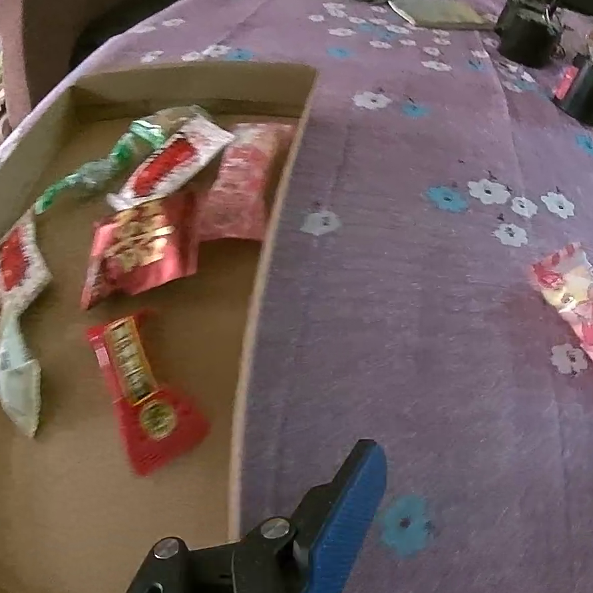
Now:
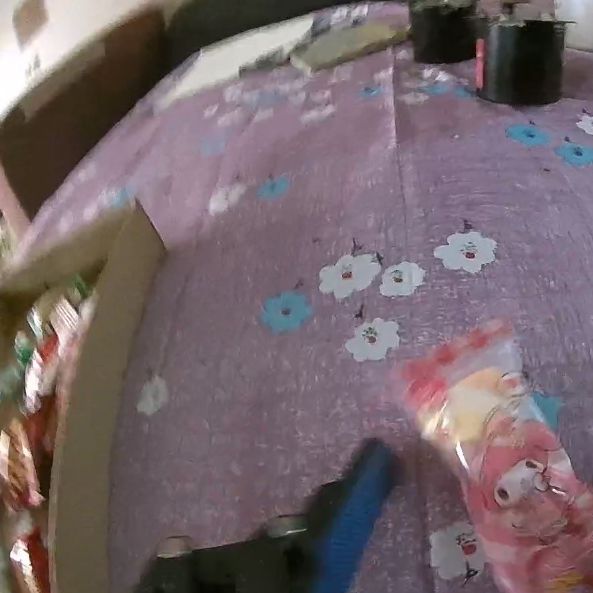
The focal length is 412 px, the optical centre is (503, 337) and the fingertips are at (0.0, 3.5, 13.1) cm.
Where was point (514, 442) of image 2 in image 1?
out of view
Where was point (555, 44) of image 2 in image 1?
out of view
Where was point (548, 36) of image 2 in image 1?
out of view
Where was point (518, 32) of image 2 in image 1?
out of view
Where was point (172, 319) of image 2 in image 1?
[336, 172]
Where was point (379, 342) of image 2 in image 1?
[516, 237]
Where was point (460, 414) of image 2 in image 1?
[573, 288]
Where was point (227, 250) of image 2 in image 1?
[384, 140]
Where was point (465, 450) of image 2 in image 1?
[580, 306]
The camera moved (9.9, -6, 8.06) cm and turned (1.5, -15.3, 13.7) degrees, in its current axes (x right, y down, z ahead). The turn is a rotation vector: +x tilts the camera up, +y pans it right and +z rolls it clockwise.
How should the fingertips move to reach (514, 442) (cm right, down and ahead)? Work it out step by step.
In image 1: out of view, so can't triangulate
Depth by eye ≈ 11.0 cm
Right of the camera = (x - centre x) × depth / focal length = (514 - 503) × 11.0 / 412 = 0.3 cm
Down from the camera = (y - centre y) × depth / focal length = (442 - 337) × 11.0 / 412 = 2.8 cm
From the fingertips = (right, down, depth) - fingertips = (0.3, 2.8, 11.0) - (0.0, 3.5, 13.1) = (0.3, -0.7, -2.1) cm
Would the fingertips close on that exact spot? maybe
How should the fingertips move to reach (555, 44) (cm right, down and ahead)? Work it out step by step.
In image 1: out of view, so can't triangulate
Depth by eye ≈ 20.7 cm
Right of the camera ≈ 3.2 cm
Down from the camera ≈ -18.1 cm
From the fingertips = (right, down, depth) - fingertips = (3.2, -18.1, 20.7) - (0.0, 3.5, 13.1) = (3.2, -21.6, 7.6) cm
Would the fingertips close on that exact spot? no
